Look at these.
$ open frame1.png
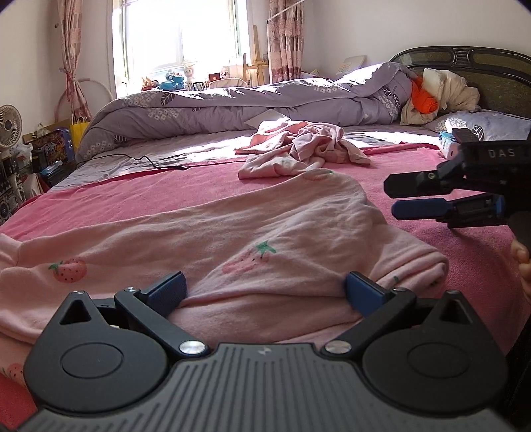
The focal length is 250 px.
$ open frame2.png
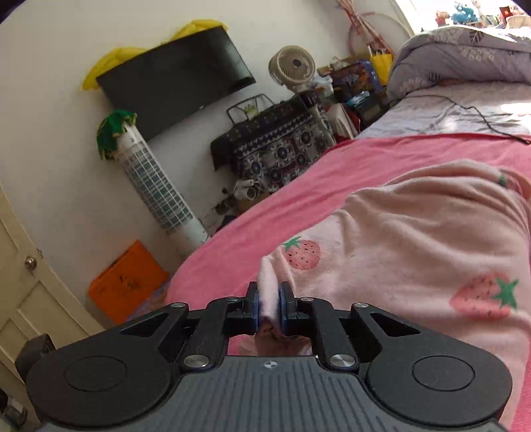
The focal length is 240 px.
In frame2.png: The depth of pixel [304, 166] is 152 cm.
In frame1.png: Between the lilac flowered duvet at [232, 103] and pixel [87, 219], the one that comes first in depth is pixel [87, 219].
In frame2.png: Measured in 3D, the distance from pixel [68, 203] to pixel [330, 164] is 134 cm.
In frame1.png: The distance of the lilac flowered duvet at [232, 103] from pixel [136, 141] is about 46 cm.
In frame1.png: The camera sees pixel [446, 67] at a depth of 98 cm.
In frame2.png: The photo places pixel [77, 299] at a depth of 109 cm.
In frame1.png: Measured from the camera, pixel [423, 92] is 102 cm away.
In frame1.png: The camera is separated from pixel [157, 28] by 226 cm.
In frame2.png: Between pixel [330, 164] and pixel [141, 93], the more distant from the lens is pixel [141, 93].
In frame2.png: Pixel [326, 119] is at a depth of 156 cm.
